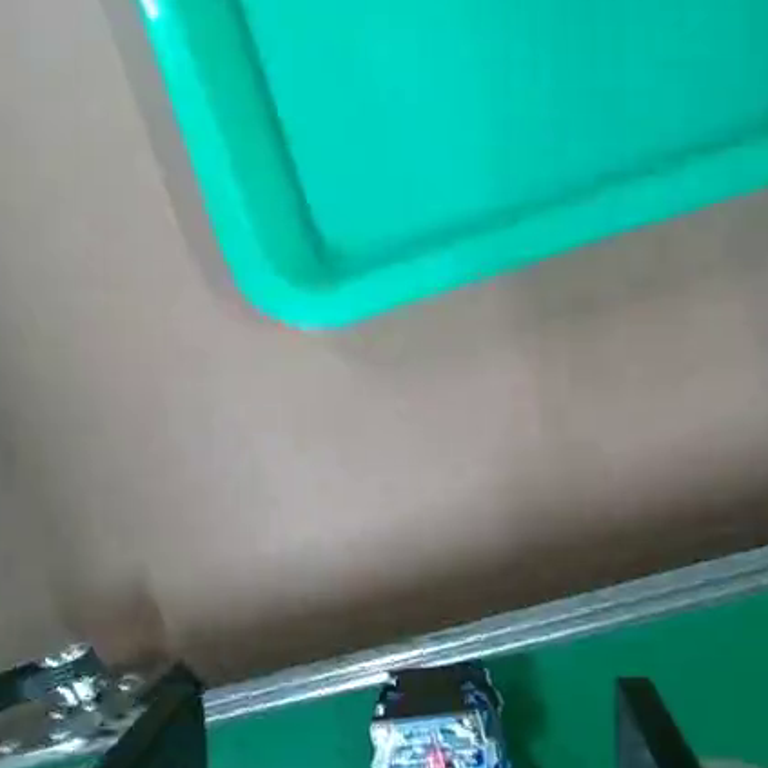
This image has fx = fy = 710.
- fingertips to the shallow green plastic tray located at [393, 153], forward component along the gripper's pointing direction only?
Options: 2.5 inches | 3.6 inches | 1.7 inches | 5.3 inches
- 5.3 inches
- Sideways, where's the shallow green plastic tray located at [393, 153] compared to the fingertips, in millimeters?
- Left by 16 millimeters.
